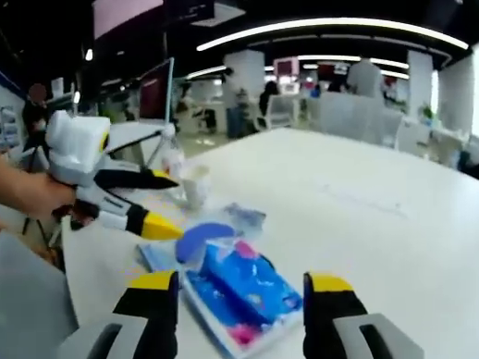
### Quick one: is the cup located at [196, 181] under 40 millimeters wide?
no

